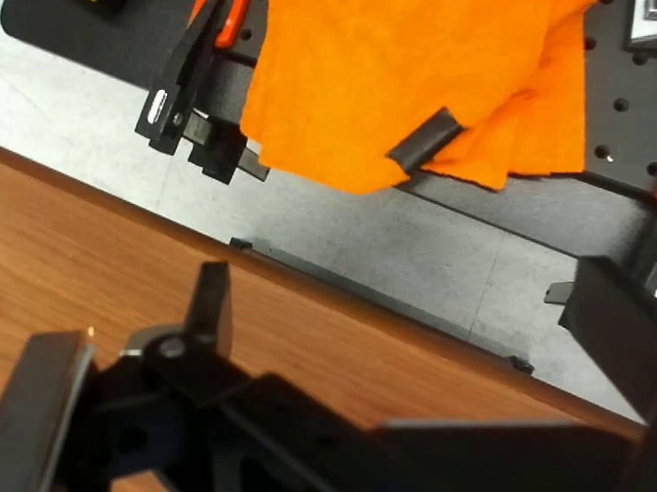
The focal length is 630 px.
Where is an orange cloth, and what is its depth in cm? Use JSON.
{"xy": [419, 34], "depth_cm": 31.7}
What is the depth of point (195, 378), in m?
0.10
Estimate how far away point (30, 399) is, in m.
0.10
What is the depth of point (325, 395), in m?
0.35
